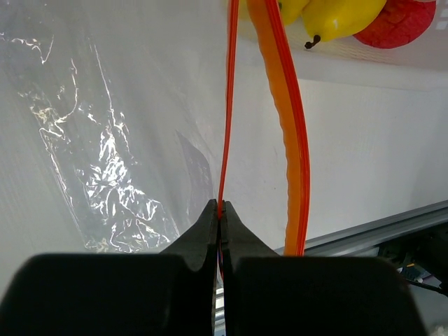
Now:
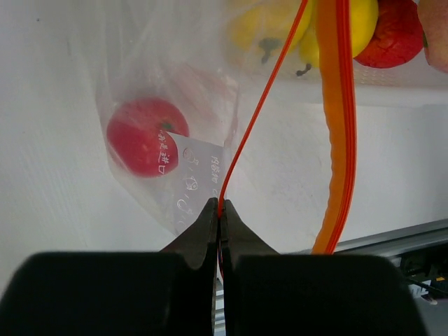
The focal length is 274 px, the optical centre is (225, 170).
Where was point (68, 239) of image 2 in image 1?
[8, 250]
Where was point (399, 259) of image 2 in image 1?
[377, 249]
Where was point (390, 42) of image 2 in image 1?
[401, 17]
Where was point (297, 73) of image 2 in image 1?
[306, 46]
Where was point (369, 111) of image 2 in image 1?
[359, 97]
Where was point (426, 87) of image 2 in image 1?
[437, 70]
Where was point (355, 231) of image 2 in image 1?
[338, 223]
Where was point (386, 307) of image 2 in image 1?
on the gripper
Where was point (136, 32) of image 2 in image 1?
out of view
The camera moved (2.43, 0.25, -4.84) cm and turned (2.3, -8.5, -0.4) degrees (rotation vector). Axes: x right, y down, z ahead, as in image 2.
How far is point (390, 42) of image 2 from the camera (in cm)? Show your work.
Same point in image 1: (401, 17)
Lens distortion: small
Without the rotation = (401, 17) rotated by (-2.3, 8.5, 0.4) degrees = (461, 16)
Disparity in x = 461 - 390 = 71 px
Pixels from centre = 461 - 225 = 236 px
Depth = (focal length * move right - pixels from centre * move ahead) / disparity = (274 * 2.43 - 236 * (-4.84)) / 71 = (665.82 - (-1142.24)) / 71 = 1808.06 / 71 = 25.5 cm
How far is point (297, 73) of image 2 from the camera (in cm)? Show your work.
Same point in image 1: (306, 46)
Lens distortion: small
Without the rotation = (306, 46) rotated by (-2.3, 8.5, 0.4) degrees = (352, 53)
Disparity in x = 352 - 297 = 55 px
Pixels from centre = 352 - 225 = 127 px
Depth = (focal length * move right - pixels from centre * move ahead) / disparity = (274 * 2.43 - 127 * (-4.84)) / 55 = (665.82 - (-614.68)) / 55 = 1280.5 / 55 = 23.3 cm
